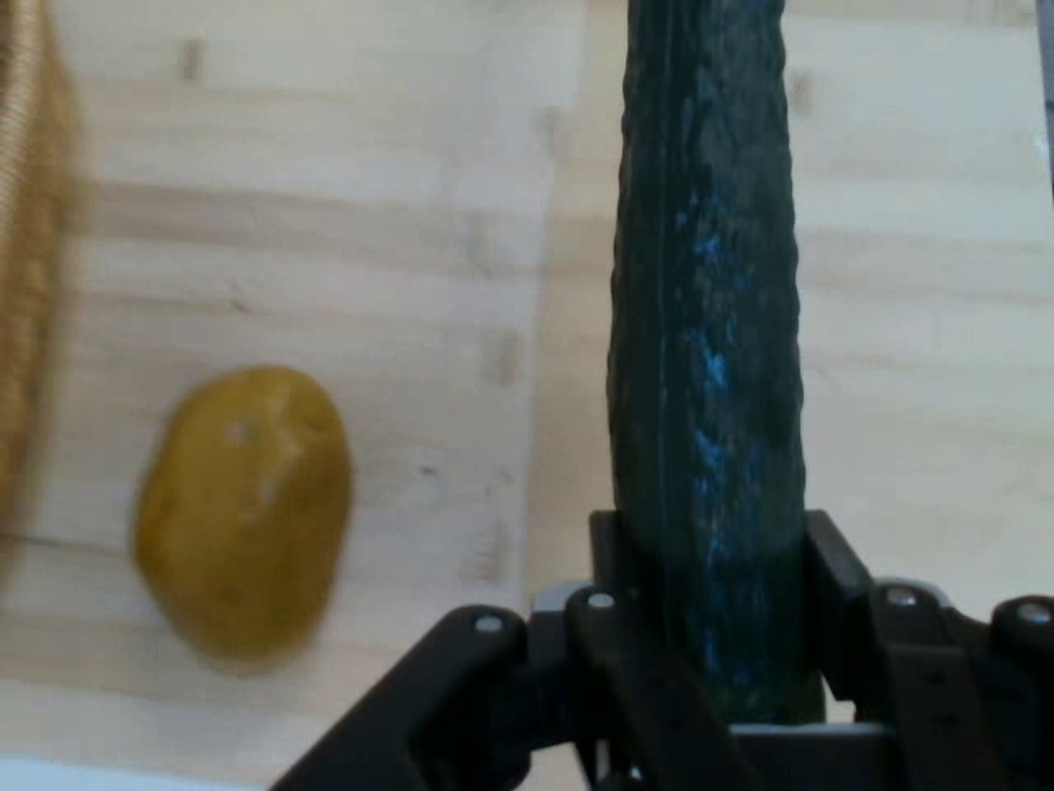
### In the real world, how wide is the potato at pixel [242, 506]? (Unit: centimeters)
Approximately 6.3cm

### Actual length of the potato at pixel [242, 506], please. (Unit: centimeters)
Approximately 9.1cm

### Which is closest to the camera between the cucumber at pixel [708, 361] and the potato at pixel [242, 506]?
The cucumber

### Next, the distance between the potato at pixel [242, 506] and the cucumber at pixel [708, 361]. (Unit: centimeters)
Approximately 18.1cm

